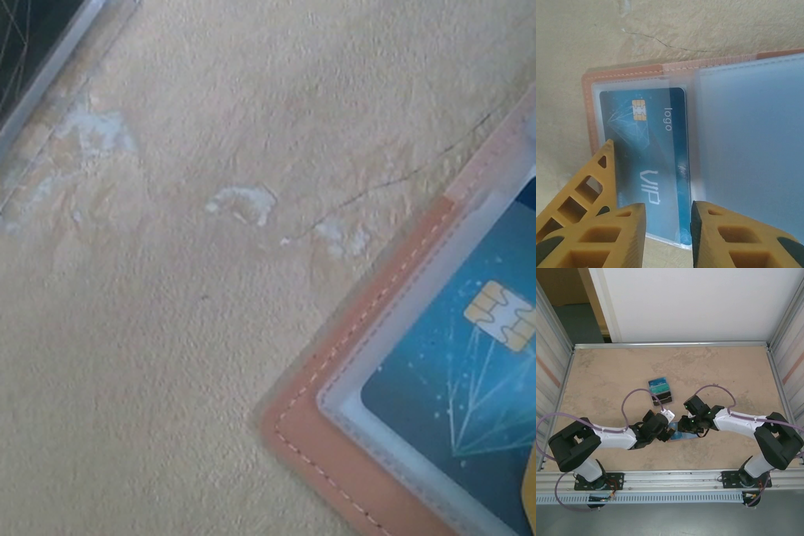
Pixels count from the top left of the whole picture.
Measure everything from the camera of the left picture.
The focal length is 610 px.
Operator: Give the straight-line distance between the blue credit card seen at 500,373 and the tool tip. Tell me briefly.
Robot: Straight-line range from the fingertips to the blue credit card seen at 500,373: 50 millimetres.
